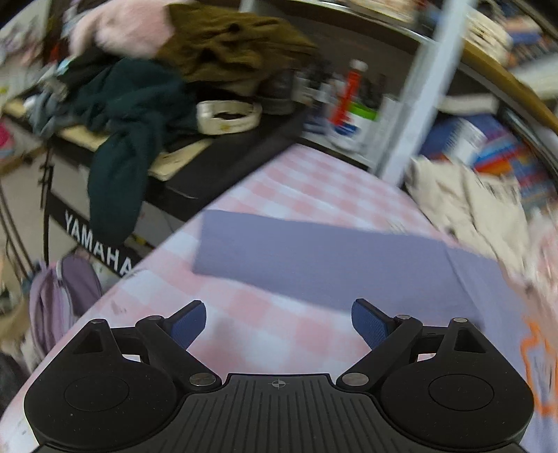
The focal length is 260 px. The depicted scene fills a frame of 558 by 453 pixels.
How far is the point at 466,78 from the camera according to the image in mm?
373

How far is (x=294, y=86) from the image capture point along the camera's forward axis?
37.4cm

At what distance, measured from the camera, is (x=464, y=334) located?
0.248 ft

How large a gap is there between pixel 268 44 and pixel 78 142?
0.318 m

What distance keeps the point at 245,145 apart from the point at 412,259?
0.256m

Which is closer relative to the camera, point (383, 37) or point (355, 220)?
point (355, 220)

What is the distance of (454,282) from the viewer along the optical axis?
0.908 ft

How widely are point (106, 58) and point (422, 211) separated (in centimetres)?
60.4

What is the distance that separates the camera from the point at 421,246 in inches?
11.87

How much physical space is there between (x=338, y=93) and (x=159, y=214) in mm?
478

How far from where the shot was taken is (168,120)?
280mm

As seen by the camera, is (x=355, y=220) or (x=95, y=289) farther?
(x=95, y=289)

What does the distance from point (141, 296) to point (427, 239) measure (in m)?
0.338

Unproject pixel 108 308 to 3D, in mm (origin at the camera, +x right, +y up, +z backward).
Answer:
(-119, -47, -149)

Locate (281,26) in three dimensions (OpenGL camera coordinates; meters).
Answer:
(0.002, 0.347, -0.318)

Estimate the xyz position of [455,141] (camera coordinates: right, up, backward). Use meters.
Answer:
(0.340, 0.192, -0.394)

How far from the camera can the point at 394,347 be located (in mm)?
73

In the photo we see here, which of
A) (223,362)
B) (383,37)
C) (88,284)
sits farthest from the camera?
(88,284)

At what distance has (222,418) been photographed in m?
0.046

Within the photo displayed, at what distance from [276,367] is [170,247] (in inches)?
5.07

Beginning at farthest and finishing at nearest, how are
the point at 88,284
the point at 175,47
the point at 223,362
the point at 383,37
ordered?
1. the point at 88,284
2. the point at 383,37
3. the point at 175,47
4. the point at 223,362

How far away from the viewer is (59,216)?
2.248ft

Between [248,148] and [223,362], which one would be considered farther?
[248,148]
